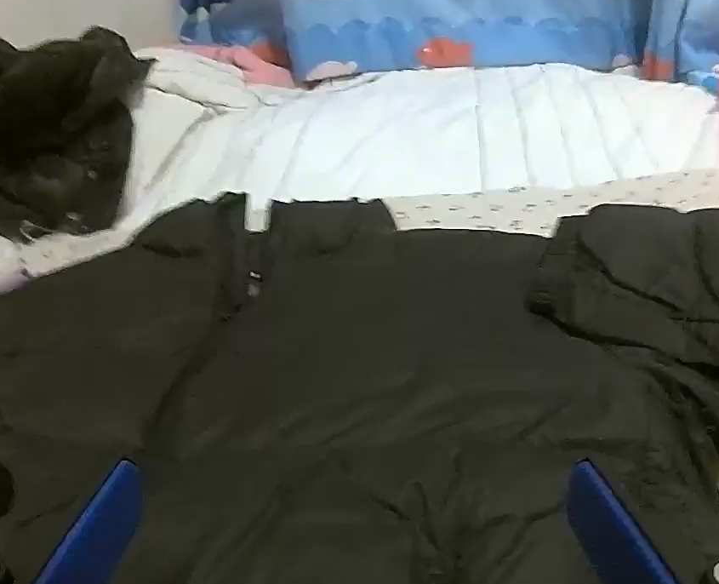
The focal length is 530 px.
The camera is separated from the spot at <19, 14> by 87.9 cm.
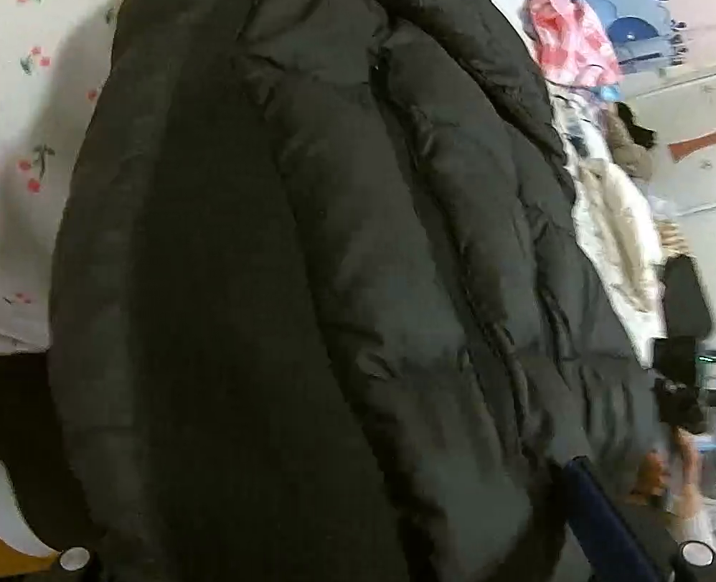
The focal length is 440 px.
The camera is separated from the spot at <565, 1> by 86.9 cm.
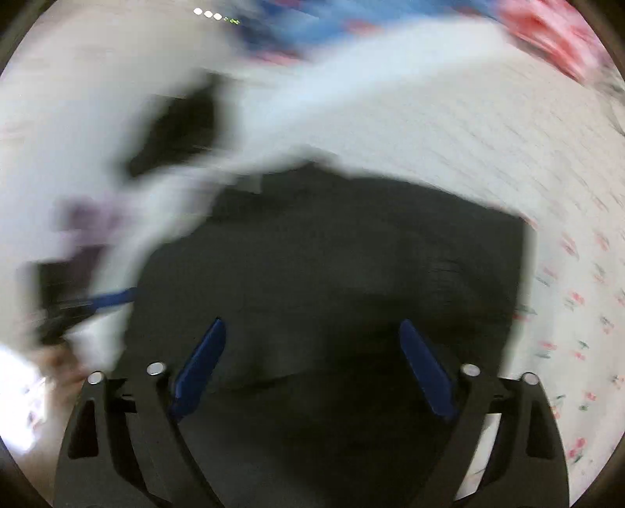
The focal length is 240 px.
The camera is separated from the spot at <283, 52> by 72.7 cm.
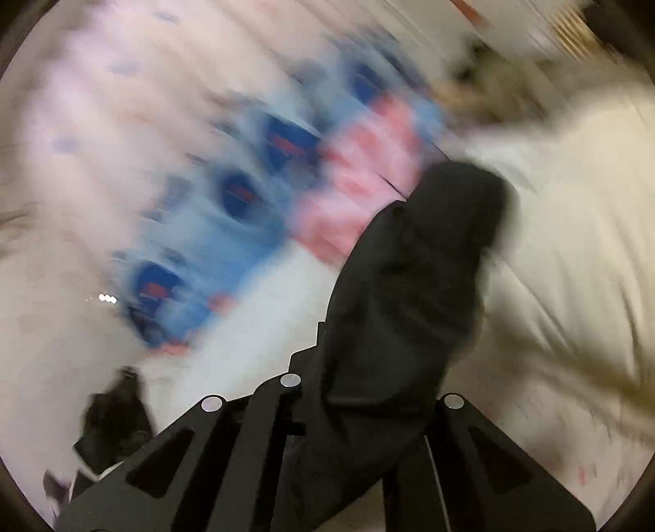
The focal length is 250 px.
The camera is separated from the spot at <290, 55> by 62.8 cm.
